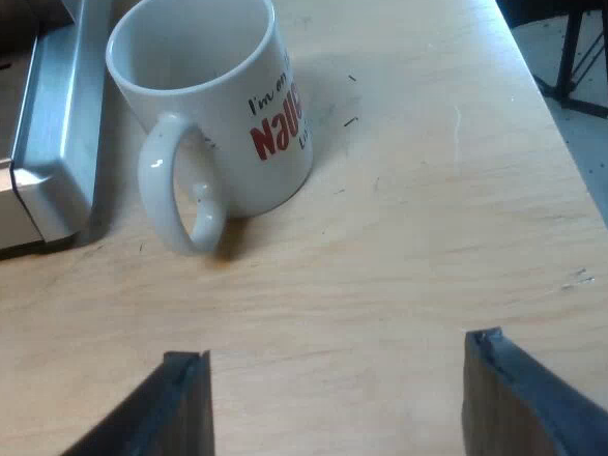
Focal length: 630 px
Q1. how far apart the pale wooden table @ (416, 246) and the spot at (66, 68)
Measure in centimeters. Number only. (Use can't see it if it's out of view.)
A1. 22.5

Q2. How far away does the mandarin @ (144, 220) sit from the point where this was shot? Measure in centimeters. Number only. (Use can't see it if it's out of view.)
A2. can't see it

